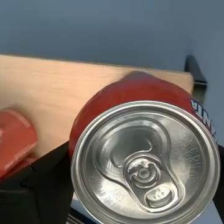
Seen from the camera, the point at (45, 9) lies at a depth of 40.7 centimeters.
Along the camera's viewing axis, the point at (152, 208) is 8.0 centimeters out.
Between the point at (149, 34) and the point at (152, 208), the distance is 32.8 centimeters.
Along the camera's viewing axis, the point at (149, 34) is 35.2 centimeters out.
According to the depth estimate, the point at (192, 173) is 7.8 centimeters from the camera.
